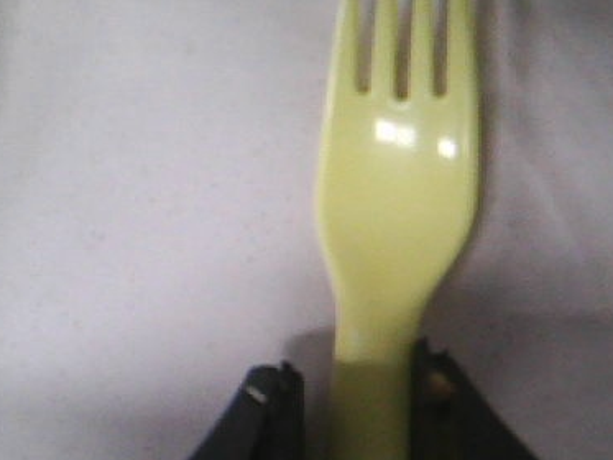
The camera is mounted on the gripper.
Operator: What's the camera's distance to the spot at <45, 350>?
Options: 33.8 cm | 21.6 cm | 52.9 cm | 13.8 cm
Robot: 13.8 cm
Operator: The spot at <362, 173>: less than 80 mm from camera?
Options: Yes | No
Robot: No
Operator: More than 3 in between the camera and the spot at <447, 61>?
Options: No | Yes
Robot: Yes
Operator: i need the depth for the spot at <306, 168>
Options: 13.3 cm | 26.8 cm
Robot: 13.3 cm
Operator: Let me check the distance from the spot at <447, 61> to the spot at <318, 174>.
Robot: 2.6 cm
